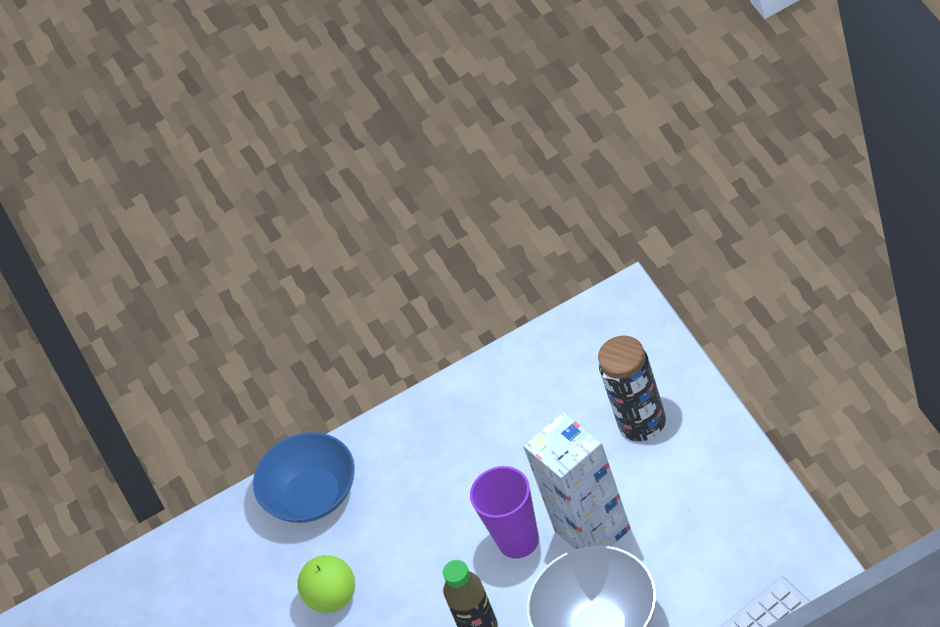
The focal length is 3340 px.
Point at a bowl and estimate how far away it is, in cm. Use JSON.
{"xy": [304, 477], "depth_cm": 415.7}
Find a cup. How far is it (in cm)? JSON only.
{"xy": [506, 509], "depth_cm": 402.5}
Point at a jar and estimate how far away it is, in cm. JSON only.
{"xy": [632, 388], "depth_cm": 398.7}
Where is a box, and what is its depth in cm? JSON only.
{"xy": [577, 484], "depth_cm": 387.6}
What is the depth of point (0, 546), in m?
5.006
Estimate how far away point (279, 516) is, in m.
4.084
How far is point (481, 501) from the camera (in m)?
3.984
